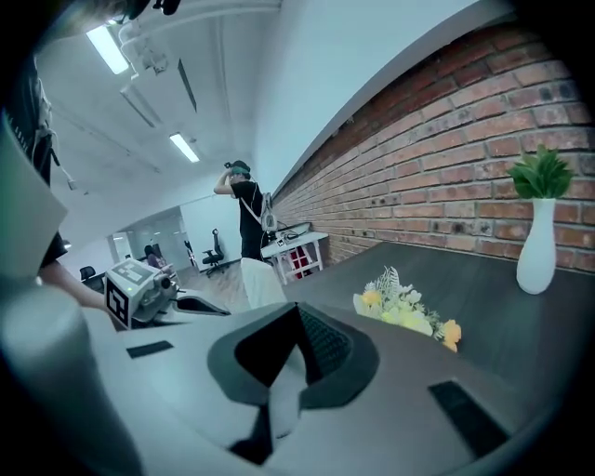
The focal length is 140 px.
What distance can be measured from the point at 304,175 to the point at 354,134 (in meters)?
0.790

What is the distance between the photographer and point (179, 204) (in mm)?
3304

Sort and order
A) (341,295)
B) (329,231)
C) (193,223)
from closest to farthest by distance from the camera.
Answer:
(341,295) → (329,231) → (193,223)

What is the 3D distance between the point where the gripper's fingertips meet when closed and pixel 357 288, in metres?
0.366

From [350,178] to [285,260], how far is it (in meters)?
0.850

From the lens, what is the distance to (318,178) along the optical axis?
1.166 meters

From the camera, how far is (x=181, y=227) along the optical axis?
371.5 centimetres

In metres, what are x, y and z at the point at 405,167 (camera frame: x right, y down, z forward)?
(0.458, -0.280, 0.468)

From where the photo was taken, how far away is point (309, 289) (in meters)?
0.468

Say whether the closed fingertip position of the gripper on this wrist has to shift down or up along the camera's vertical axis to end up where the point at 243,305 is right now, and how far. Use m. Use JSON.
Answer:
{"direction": "down", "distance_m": 0.206}

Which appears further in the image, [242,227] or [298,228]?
[298,228]

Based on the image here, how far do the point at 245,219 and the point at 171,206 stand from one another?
12.239 ft

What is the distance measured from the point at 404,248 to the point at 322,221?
858mm

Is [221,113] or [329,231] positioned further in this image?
[221,113]

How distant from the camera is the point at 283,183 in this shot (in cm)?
185.7

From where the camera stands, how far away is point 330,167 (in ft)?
3.148

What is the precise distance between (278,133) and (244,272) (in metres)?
1.591

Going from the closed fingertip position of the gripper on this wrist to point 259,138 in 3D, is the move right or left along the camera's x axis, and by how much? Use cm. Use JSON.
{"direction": "left", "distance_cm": 66.8}

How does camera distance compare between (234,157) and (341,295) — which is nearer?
(341,295)

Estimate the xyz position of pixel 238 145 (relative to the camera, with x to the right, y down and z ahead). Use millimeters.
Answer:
(-1601, -2417, 3262)

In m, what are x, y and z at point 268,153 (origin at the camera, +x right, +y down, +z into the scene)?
(-0.445, -1.231, 1.942)

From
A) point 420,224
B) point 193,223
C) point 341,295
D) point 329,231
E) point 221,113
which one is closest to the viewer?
point 341,295

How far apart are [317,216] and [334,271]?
36.07 inches

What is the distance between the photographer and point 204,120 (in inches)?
75.81

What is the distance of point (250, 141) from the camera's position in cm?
324.2

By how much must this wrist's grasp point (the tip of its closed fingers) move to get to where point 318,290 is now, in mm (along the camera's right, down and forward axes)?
(78, 138, 341)

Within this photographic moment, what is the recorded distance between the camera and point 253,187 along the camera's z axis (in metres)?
1.311
